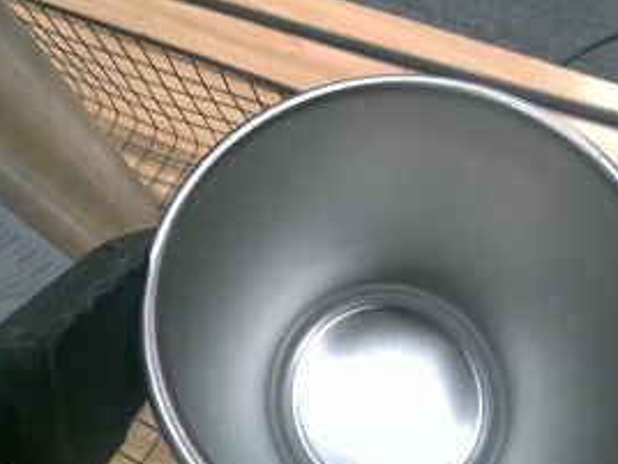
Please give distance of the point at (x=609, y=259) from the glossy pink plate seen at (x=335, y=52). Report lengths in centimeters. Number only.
glossy pink plate not found
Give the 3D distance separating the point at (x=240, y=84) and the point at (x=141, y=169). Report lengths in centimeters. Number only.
7.3
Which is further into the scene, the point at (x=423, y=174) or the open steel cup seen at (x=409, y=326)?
open steel cup seen at (x=409, y=326)
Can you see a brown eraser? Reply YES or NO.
NO
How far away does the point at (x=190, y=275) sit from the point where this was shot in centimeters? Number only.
8.7
